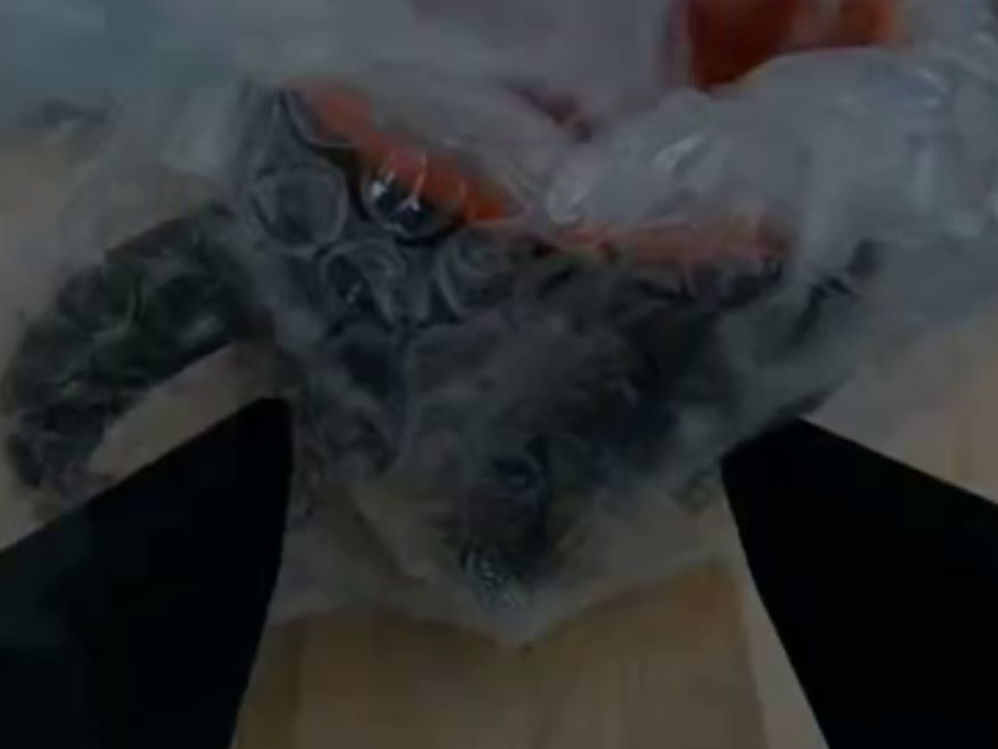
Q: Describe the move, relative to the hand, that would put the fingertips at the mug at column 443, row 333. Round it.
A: 1cm left, 2cm up and 1cm back, relative to the hand.
